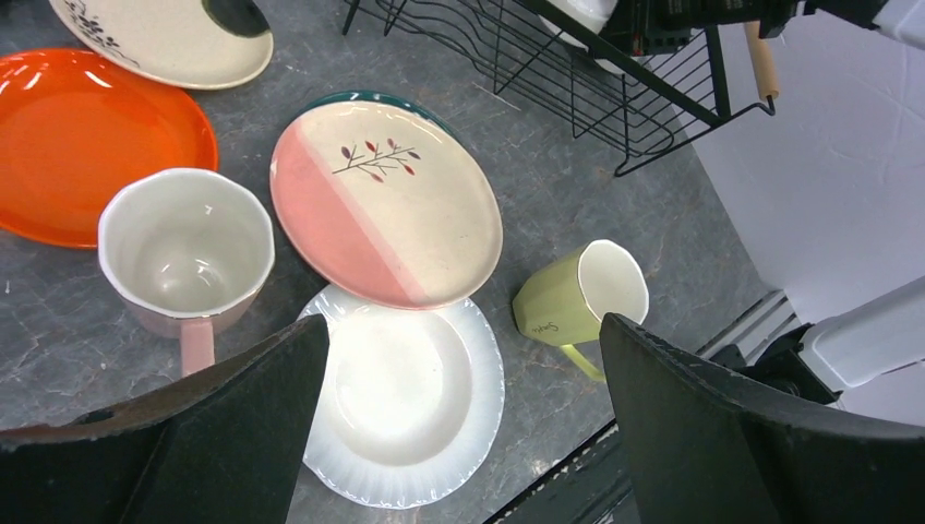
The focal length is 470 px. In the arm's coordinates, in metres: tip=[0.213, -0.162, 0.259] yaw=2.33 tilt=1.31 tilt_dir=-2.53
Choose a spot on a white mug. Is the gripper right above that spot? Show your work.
White mug: pixel (188, 253)
Going straight down, the gripper lands at: (305, 402)
Offset right in the image ≈ -0.095 m
Offset up in the image ≈ 0.093 m
Image right, in the arm's axes = (cos(yaw), sin(yaw)) = (cos(2.33), sin(2.33)) = (-0.688, 0.725)
Image up, in the arm's axes = (-sin(yaw), cos(yaw)) = (-0.725, -0.688)
Move = offset right * image right + offset up * image up = -0.095 * (-0.688, 0.725) + 0.093 * (-0.725, -0.688) = (-0.002, -0.133) m
Target = tip + move = (0.213, -0.162) + (-0.002, -0.133) = (0.211, -0.295) m
Length of the move = sqrt((-0.002)^2 + (-0.133)^2) = 0.133 m
Lined up (within 0.02 m)? 0.133 >= 0.02, so no
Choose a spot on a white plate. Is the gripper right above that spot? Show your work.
White plate: pixel (194, 44)
Going straight down, the gripper lands at: (305, 402)
Offset right in the image ≈ -0.128 m
Offset up in the image ≈ 0.280 m
Image right, in the arm's axes = (cos(yaw), sin(yaw)) = (cos(2.33), sin(2.33)) = (-0.688, 0.725)
Image up, in the arm's axes = (-sin(yaw), cos(yaw)) = (-0.725, -0.688)
Move = offset right * image right + offset up * image up = -0.128 * (-0.688, 0.725) + 0.280 * (-0.725, -0.688) = (-0.115, -0.285) m
Target = tip + move = (0.213, -0.162) + (-0.115, -0.285) = (0.098, -0.447) m
Length of the move = sqrt((-0.115)^2 + (-0.285)^2) = 0.307 m
Lined up (within 0.02 m)? 0.307 >= 0.02, so no
